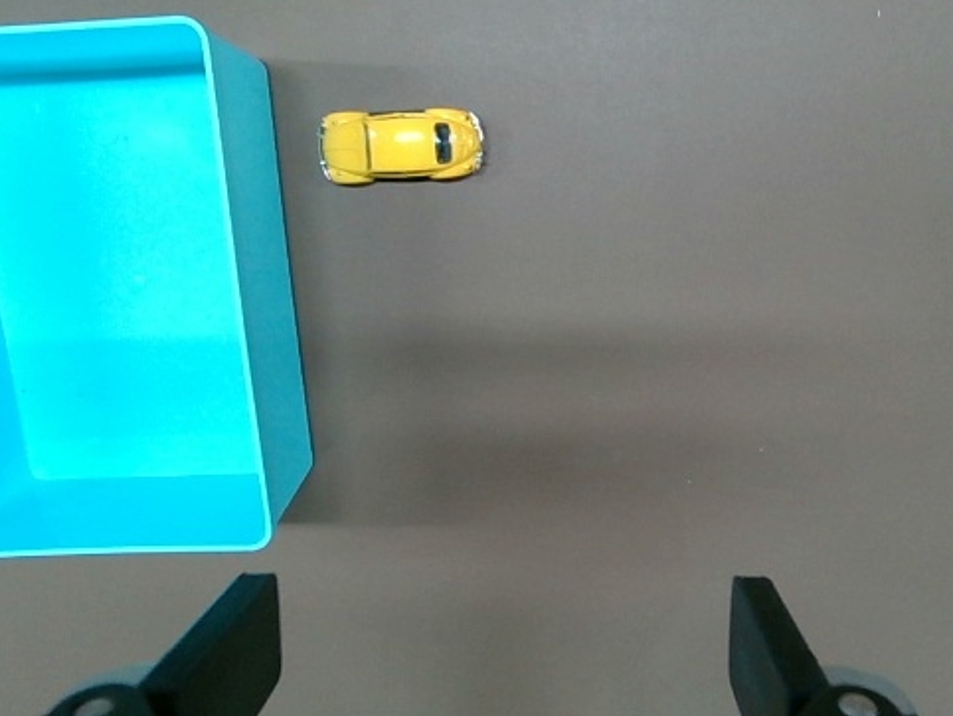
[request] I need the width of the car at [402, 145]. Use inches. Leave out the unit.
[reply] 1.7
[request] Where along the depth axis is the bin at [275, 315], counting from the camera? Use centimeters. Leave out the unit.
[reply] 50.0
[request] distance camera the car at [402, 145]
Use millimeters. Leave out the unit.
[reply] 502
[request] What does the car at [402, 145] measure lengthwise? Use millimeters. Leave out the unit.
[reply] 110
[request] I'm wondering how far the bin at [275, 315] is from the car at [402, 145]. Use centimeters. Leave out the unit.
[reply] 13.9
